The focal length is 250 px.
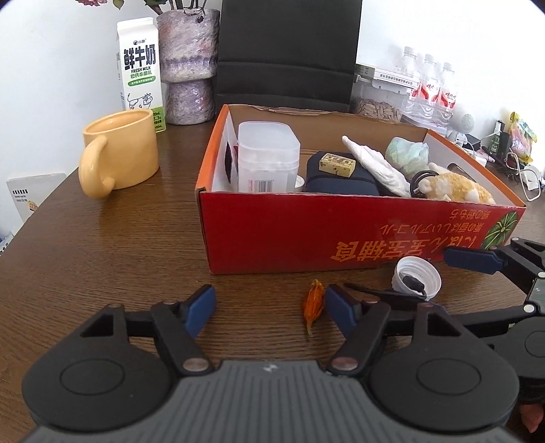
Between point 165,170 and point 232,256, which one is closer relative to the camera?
point 232,256

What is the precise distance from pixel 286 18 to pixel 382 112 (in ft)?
0.85

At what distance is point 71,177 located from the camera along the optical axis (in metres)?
0.29

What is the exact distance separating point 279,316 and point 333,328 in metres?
0.04

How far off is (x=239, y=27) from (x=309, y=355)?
48.7 centimetres

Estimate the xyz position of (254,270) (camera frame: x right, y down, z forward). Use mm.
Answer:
(-12, 30, 179)

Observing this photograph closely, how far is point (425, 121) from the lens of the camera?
452 mm

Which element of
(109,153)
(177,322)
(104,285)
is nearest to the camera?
(177,322)

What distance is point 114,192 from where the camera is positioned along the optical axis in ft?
0.85

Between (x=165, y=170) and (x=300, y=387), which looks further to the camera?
(x=165, y=170)

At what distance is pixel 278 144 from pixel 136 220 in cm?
15.5

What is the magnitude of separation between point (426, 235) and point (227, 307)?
0.16 meters

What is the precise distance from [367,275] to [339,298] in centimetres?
8.1

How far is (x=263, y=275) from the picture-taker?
0.601 feet

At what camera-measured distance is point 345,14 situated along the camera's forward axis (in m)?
0.32

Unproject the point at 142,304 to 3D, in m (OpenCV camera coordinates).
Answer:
(-0.090, 0.053, 0.155)

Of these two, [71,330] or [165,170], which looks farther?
[165,170]

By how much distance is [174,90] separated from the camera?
0.42 metres

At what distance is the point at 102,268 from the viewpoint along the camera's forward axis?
0.17 meters

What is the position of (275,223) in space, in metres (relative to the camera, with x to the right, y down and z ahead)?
(0.003, -0.003, 0.150)

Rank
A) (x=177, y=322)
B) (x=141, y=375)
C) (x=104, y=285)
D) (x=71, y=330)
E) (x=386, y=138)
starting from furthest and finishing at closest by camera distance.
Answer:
(x=386, y=138), (x=104, y=285), (x=71, y=330), (x=177, y=322), (x=141, y=375)

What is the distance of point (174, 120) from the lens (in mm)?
455

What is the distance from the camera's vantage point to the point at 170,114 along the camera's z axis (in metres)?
0.45
